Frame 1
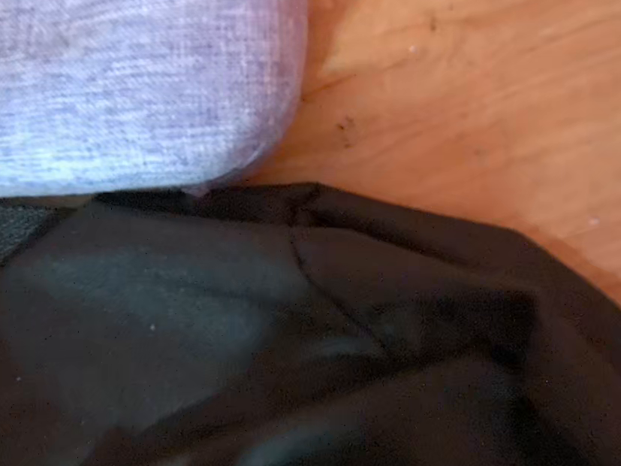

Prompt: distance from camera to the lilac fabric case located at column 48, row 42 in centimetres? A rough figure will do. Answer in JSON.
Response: {"result_cm": 10}

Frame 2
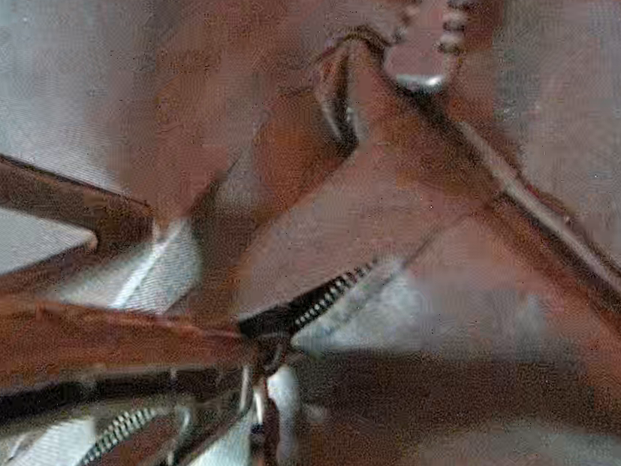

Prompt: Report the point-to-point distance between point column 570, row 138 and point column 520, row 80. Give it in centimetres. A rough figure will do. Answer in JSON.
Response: {"result_cm": 1}

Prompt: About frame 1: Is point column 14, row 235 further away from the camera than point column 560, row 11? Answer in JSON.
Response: {"result": true}

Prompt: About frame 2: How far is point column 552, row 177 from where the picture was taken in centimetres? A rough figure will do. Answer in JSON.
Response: {"result_cm": 9}

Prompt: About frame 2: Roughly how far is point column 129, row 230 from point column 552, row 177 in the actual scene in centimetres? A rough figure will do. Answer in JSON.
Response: {"result_cm": 8}

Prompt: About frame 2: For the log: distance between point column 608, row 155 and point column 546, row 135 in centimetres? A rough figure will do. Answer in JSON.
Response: {"result_cm": 1}

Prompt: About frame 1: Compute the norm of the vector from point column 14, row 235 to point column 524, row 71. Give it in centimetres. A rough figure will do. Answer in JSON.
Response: {"result_cm": 14}

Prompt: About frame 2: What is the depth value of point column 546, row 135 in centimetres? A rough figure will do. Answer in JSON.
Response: {"result_cm": 9}

